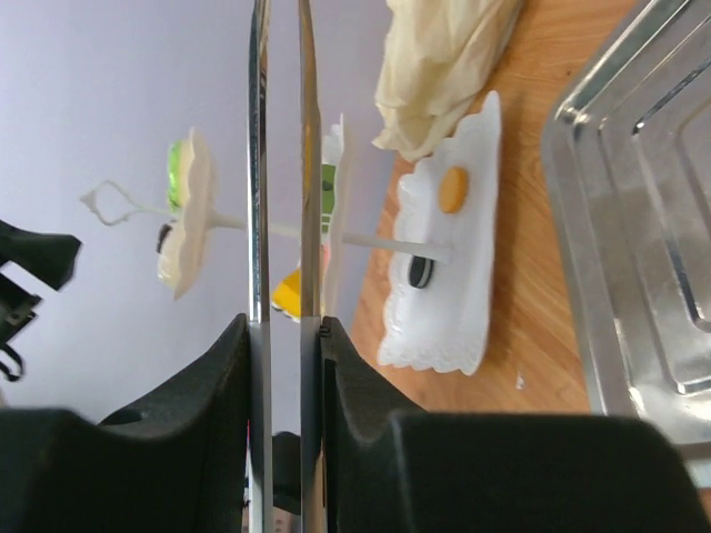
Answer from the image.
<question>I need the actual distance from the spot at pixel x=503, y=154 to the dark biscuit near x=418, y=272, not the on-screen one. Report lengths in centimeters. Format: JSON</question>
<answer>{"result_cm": 16.4}</answer>
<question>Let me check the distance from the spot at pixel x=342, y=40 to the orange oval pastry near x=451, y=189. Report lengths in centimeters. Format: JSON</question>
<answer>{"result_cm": 37.3}</answer>
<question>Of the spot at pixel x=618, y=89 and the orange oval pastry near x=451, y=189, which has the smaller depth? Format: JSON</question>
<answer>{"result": "spot at pixel x=618, y=89"}</answer>
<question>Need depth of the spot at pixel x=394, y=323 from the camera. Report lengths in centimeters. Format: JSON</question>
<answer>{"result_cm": 58.5}</answer>
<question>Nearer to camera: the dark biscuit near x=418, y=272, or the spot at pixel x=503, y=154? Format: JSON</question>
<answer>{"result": "spot at pixel x=503, y=154"}</answer>
